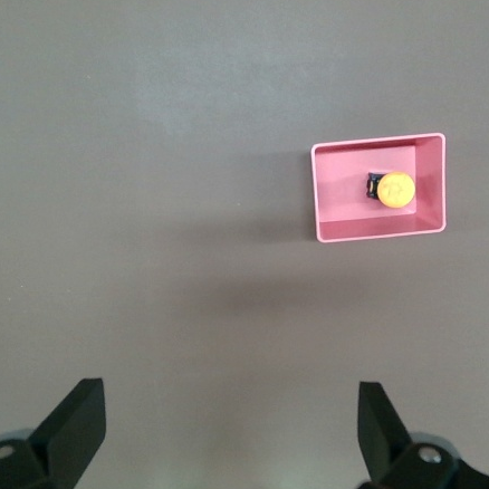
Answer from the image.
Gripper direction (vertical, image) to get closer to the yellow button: up.
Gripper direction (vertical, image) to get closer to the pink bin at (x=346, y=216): up.
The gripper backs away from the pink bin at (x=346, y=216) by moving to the left.
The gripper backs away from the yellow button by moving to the left.
